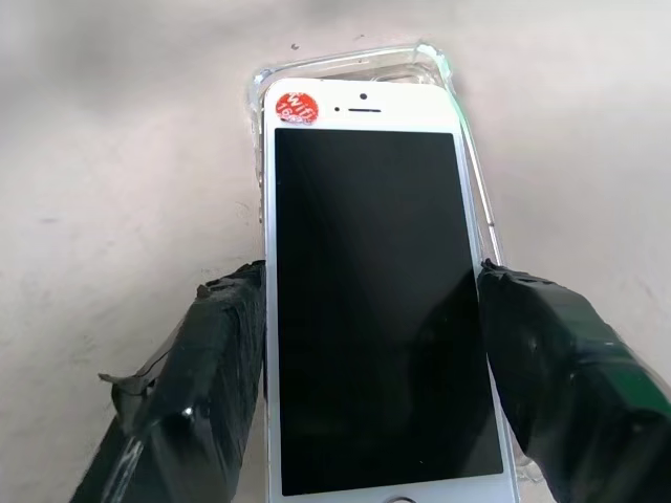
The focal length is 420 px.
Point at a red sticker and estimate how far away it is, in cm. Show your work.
Pixel: (297, 107)
Endpoints: (276, 107), (318, 107)
Span in the image = 318 − 276 = 42 px
Real span ≈ 1.1 cm
Depth = focal length × real span / span in the image = 420 × 1.1 / 42 = 11.0 cm
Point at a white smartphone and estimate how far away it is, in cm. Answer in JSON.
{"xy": [385, 414], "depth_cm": 8.9}
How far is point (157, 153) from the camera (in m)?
0.114
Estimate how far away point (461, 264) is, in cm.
10.3
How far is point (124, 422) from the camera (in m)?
0.056
